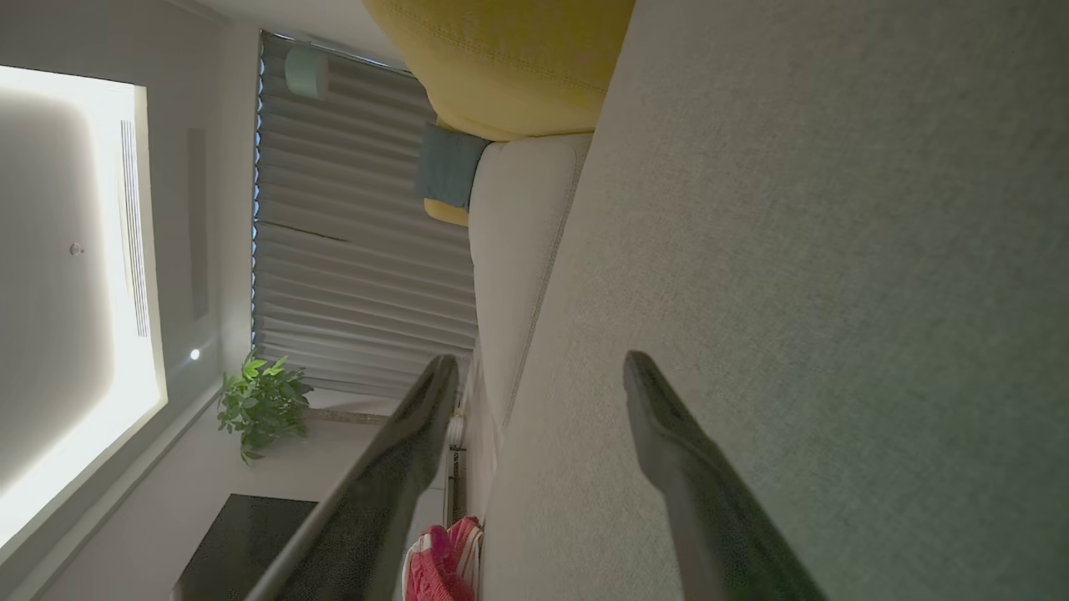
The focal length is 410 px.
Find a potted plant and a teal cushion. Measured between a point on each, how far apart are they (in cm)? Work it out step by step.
Potted plant: at (261, 406), depth: about 320.2 cm
Teal cushion: at (451, 151), depth: about 260.4 cm
Gap in the image plane: about 236.7 cm
Depth gap = 320.2 - 260.4 = 59.8 cm
Total distance = sqrt(gap in the image plane^2 + depth gap^2) = sqrt(236.7^2 + 59.8^2) = 244.1 cm
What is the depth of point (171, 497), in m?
2.63
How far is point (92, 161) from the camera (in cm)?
214.5
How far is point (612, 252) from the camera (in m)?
0.27
